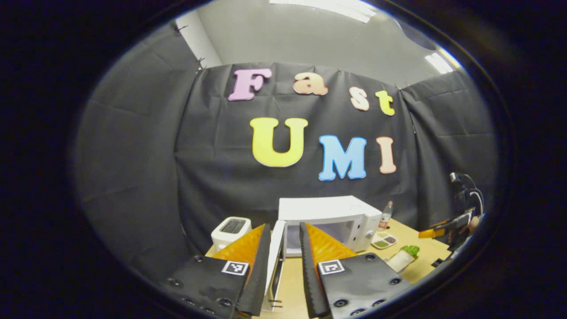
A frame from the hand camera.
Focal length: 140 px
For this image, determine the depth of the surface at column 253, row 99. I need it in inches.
around 33.1 inches

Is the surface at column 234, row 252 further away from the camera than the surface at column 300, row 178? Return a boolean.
false

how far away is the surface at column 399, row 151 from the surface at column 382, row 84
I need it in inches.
around 31.0 inches

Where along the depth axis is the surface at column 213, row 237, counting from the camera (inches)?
around 16.5 inches

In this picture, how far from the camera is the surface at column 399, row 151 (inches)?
around 35.4 inches

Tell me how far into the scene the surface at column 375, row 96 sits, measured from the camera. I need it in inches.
around 36.2 inches

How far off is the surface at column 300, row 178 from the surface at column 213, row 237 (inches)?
around 23.7 inches

